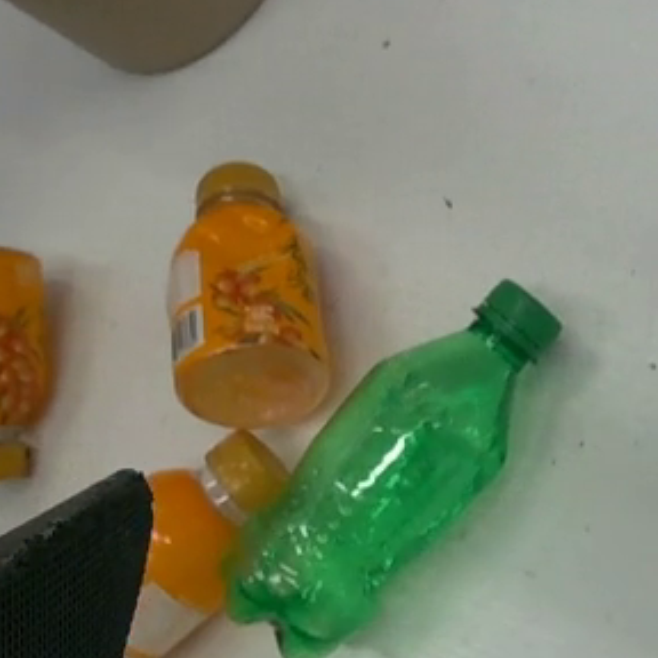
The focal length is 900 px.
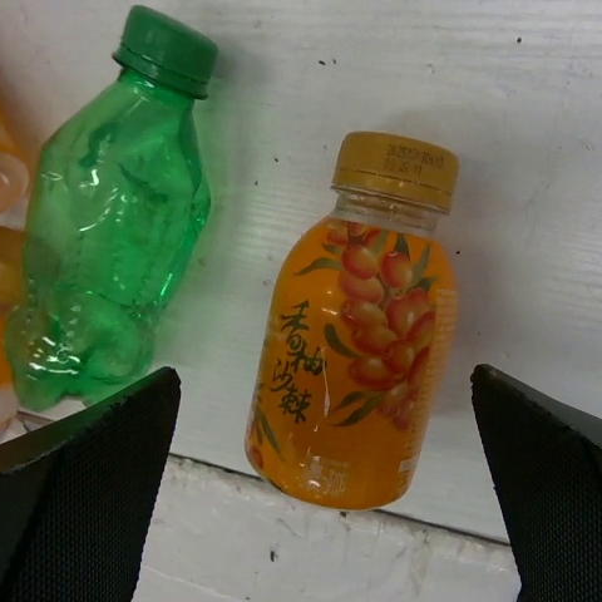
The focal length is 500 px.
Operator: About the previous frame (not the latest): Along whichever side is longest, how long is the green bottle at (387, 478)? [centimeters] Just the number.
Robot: 15.3
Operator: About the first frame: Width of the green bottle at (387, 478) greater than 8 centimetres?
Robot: No
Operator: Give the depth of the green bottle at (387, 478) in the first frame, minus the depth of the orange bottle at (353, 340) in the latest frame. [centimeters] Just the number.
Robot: 18.1
